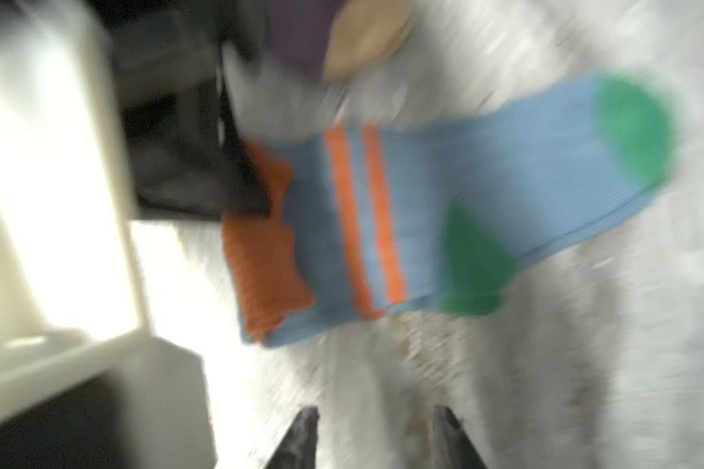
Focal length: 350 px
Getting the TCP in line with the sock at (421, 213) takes 2.8 cm to the right and 0.9 cm up.
